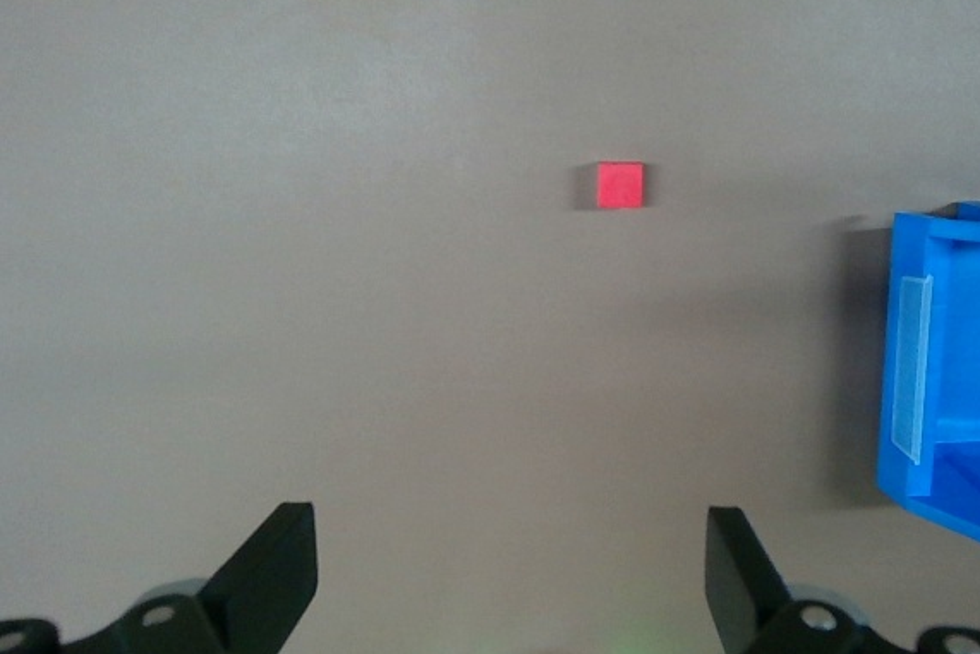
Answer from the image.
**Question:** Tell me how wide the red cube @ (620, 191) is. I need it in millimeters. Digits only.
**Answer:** 36

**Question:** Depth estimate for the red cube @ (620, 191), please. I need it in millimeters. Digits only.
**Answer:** 546

